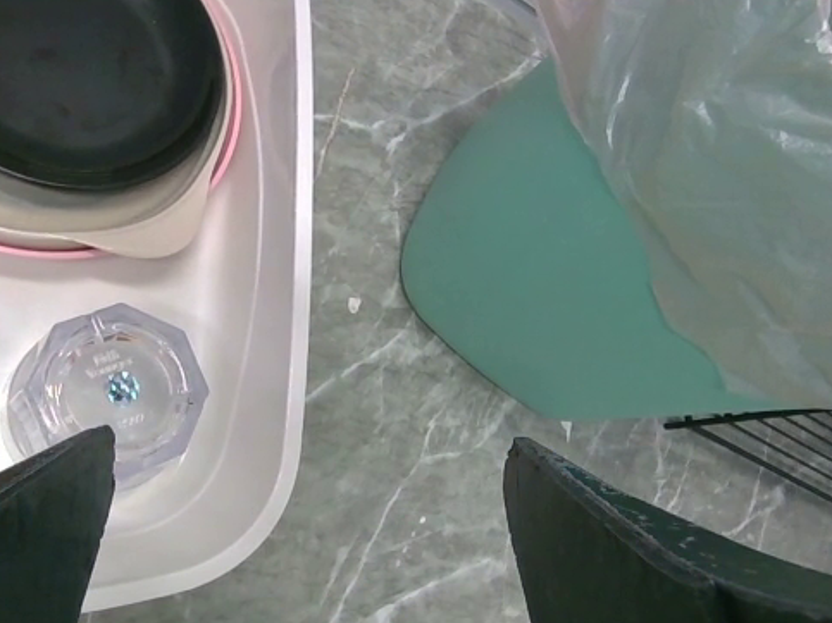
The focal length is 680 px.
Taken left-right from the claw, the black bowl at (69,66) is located 4.9in to the left.
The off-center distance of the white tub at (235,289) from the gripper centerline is 1.9in to the left.
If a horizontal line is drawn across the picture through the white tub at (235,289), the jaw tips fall below it.
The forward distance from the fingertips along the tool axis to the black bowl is 9.3in.
